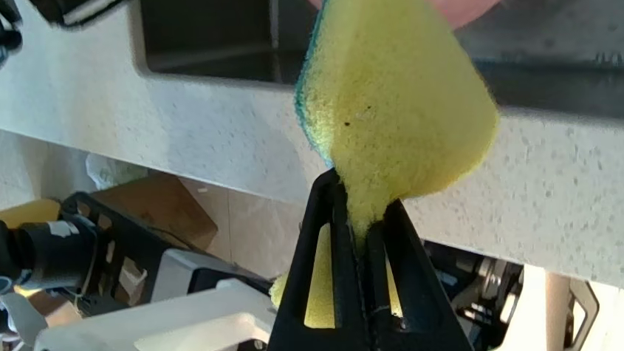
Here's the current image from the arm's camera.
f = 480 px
Input: What's the camera depth reading for the point at (410, 9)? Measure in centimetres. Answer in a sentence.
Output: The z-distance from the camera to the point at (410, 9) is 13.0 centimeters.
Input: Estimate how far from the lens the point at (549, 36) is. Measure in centimetres. Answer in a sentence.
Output: The range from the camera to the point at (549, 36) is 45.5 centimeters.
Input: What's the camera depth reading for the point at (128, 331)? Measure in centimetres. Answer in a sentence.
Output: The camera's distance to the point at (128, 331) comes out to 35.4 centimeters.
